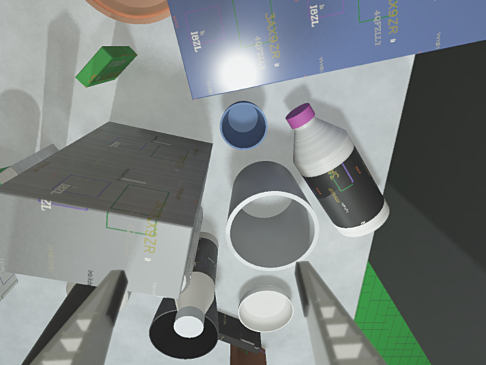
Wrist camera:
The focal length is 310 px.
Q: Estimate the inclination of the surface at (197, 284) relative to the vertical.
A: 19°
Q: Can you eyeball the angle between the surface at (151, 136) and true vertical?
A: 0°
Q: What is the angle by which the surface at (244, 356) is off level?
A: 90°
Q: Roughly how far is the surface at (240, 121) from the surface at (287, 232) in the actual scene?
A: 0.146 meters
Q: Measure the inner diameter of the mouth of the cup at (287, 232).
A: 0.088 meters
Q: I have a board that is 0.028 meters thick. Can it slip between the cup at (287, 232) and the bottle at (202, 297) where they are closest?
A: Yes
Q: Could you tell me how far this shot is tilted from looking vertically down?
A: 24°
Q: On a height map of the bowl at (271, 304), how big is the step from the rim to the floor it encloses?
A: 0.020 meters
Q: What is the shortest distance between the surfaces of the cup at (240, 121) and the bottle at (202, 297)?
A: 0.145 meters
